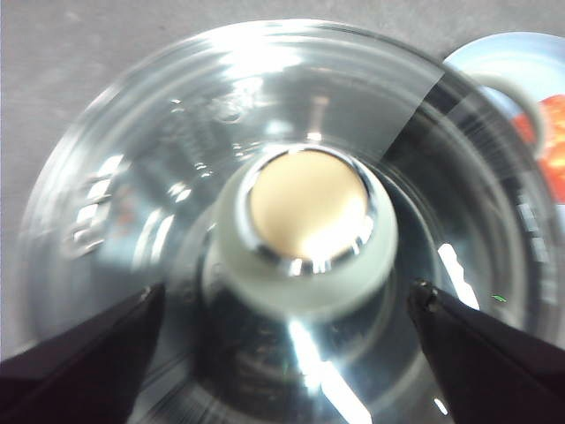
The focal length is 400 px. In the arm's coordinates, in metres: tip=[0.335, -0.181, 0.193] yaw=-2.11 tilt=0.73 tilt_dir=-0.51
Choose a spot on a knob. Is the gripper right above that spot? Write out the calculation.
Knob: at (305, 230)
Spot straight below the gripper: (289, 298)
Error right in the image ≈ 0.005 m
Error up in the image ≈ 0.017 m
Image right, in the arm's axes = (cos(yaw), sin(yaw)) = (cos(-2.11), sin(-2.11)) = (-0.513, -0.858)
Image up, in the arm's axes = (-sin(yaw), cos(yaw)) = (0.858, -0.513)
Move = error right × image right + error up × image up = 0.005 × (-0.513, -0.858) + 0.017 × (0.858, -0.513) = (0.012, -0.013) m
Goal = tip + move = (0.335, -0.181) + (0.012, -0.013) = (0.347, -0.194) m
Distance to move = √(0.012² + (-0.013)²) = 0.018 m
Lined up (within 0.02 m)? 0.018 < 0.02, so yes
